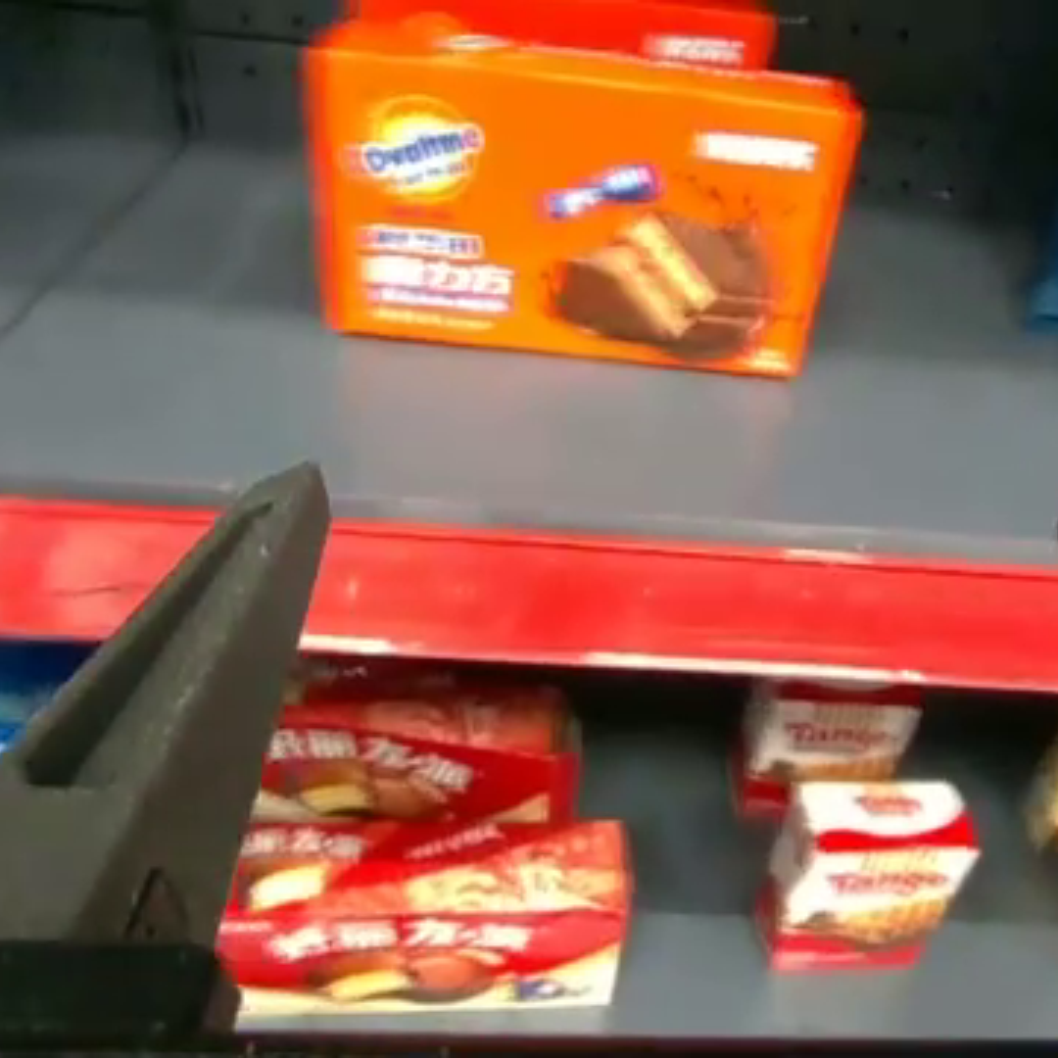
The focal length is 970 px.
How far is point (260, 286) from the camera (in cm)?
37.0
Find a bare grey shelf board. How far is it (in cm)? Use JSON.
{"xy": [171, 380], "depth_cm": 31.4}
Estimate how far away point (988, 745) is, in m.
0.717
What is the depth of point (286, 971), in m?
0.500
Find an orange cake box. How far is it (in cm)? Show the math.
Pixel: (574, 204)
Edges: (316, 168), (836, 222)
Span in pixels = sqrt((836 - 316)^2 + (222 - 168)^2) = 523 px
True span: about 18.2 cm
Distance from the camera = focal length * true span / span in pixels = 970 * 18.2 / 523 = 33.8 cm
